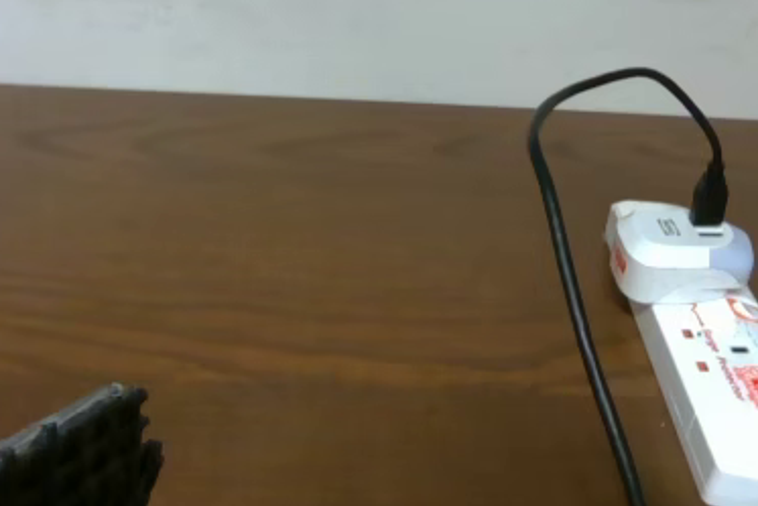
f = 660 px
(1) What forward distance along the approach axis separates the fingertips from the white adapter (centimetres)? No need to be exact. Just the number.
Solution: 16
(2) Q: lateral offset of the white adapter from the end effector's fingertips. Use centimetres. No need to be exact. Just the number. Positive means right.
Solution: 12
